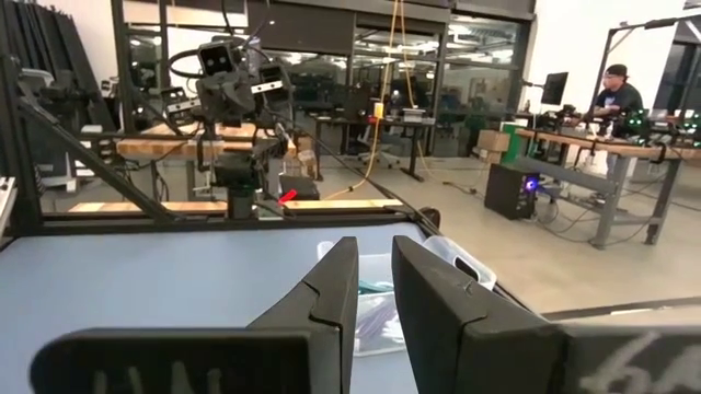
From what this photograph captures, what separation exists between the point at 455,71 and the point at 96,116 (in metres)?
4.54

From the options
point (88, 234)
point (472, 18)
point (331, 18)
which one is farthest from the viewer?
point (472, 18)

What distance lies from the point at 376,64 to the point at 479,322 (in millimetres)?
5035

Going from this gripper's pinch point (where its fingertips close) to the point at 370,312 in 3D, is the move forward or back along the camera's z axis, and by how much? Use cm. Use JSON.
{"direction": "forward", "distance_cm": 28.0}

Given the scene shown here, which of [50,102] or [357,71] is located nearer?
[50,102]

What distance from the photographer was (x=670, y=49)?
3408mm

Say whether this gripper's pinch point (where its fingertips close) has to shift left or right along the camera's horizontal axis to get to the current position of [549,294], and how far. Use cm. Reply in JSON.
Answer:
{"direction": "right", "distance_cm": 120.1}

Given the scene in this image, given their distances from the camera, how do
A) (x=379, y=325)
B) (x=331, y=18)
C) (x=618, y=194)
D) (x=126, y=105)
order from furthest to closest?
(x=331, y=18)
(x=618, y=194)
(x=126, y=105)
(x=379, y=325)

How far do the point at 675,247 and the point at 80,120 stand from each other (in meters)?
4.20

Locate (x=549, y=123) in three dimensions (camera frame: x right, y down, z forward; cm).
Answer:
(203.2, -71.0, 357.1)

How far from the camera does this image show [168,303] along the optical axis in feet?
1.50

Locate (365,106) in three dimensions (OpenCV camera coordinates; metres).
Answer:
(0.209, -1.043, 4.290)

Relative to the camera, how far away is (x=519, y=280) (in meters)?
2.26

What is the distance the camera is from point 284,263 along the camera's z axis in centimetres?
58.0

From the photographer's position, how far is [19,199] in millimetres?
593

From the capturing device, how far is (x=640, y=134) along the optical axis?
9.570 feet

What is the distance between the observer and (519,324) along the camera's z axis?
5.8 centimetres

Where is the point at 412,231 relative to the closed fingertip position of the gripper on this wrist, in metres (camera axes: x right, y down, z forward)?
(0.122, 0.060, 0.627)

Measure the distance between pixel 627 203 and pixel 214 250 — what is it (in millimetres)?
3948

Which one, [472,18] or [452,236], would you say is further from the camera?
[472,18]

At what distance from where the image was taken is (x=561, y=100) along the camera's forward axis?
354.0cm

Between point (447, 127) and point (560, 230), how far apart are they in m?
2.60

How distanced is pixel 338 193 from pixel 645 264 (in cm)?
258.0

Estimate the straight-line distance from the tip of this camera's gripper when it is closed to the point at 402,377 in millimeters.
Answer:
303

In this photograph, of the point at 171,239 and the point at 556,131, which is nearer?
the point at 171,239

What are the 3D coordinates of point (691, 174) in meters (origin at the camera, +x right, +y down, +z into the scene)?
(4.926, -0.268, 5.052)

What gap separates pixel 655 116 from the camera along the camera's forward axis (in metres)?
3.04
